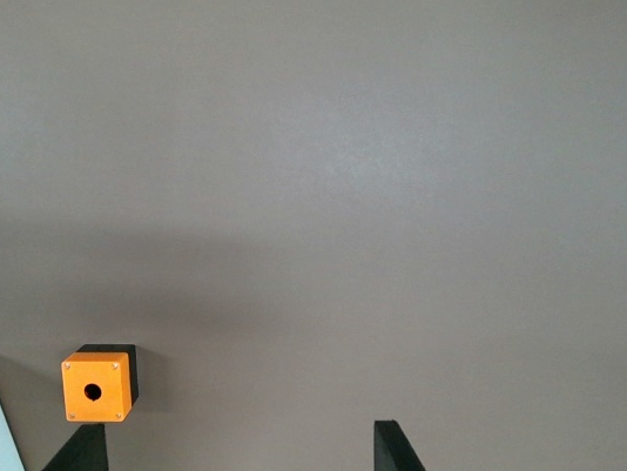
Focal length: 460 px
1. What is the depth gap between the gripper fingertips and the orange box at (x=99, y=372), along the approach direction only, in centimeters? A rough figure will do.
37 cm
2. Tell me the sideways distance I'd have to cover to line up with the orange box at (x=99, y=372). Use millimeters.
left by 193 mm
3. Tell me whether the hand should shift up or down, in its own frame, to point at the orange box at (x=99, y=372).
down
